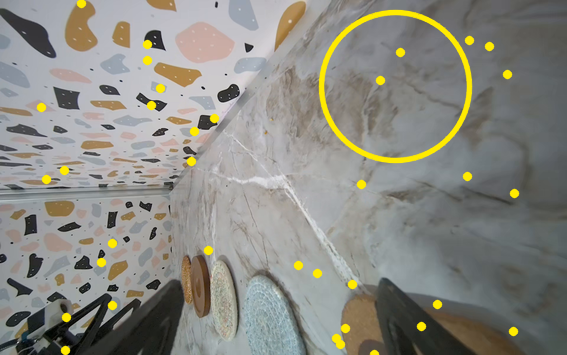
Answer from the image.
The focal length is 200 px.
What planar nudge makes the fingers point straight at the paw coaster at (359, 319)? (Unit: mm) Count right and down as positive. [52, 45]
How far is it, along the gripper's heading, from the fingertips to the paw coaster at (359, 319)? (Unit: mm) 12
